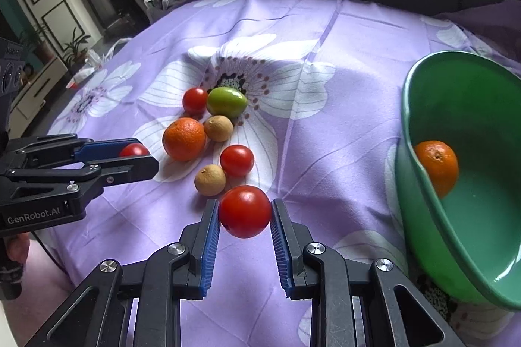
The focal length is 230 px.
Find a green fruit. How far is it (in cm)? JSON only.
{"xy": [226, 101], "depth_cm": 22.5}
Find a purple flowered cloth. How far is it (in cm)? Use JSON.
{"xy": [319, 68], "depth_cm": 21.0}
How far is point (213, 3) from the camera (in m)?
0.50
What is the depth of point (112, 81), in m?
0.38
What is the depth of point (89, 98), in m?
0.37
